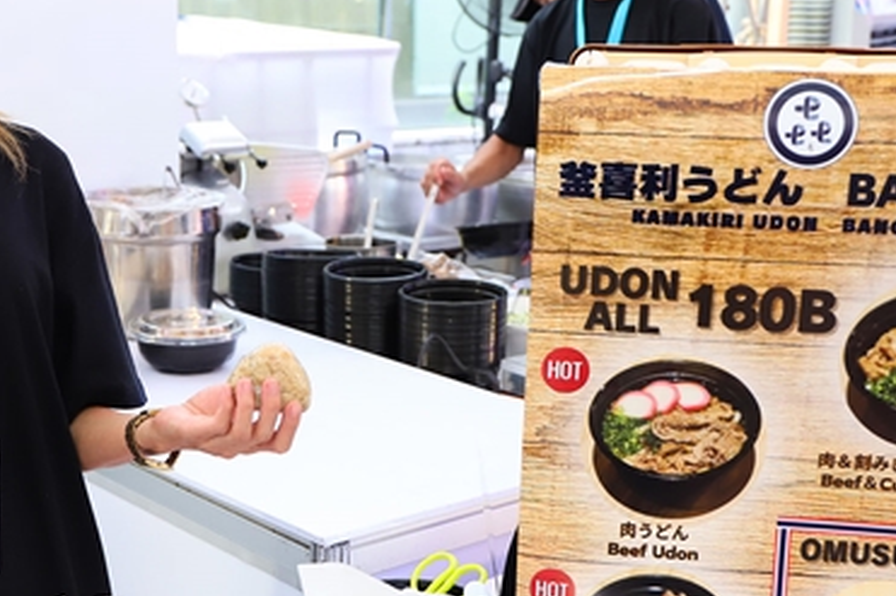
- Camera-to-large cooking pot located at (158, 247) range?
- ~3.70 meters
